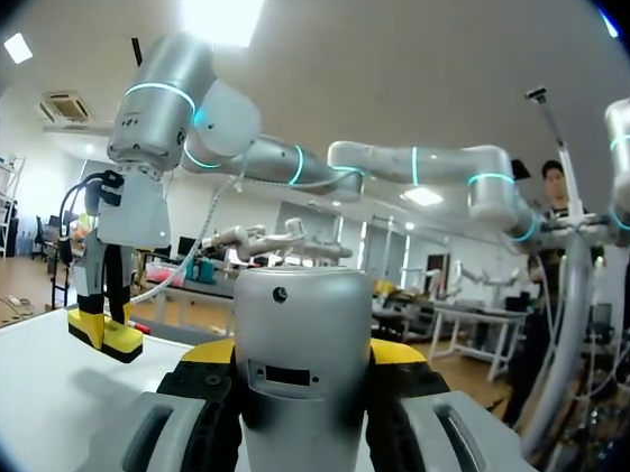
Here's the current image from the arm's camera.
Report the depth value at the surface at 420,315. Use feet. Roughly is fine. Leave out the unit.
14
In the actual world, the surface at 322,211 is how far from the surface at 349,138? Use feet. Roughly is fine. Leave out the unit.
7
How far apart are the surface at 357,414 and the surface at 293,230 in real space, point to point? Use feet. Roughly is fine. Leave out the unit.
5
Which has more distance from the camera: the surface at 293,230 or the surface at 322,211?
surface at 322,211
Which is closer: the surface at 285,55, the surface at 349,138?
surface at 285,55
Estimate how far from the lens the surface at 300,116 is. Use feet. Roughly is fine. Leave out the unit.
8
Please verify whether the lens is less than 0.1 feet from the surface at 357,414. (yes/no)
no
